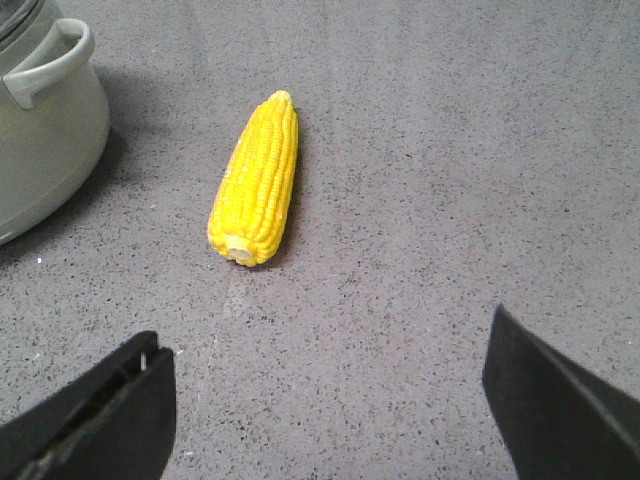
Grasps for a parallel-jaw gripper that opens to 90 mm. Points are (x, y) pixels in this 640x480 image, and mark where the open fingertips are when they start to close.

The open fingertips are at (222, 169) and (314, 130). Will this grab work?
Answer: Yes

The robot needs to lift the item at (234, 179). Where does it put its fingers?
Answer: [[211, 179], [319, 175]]

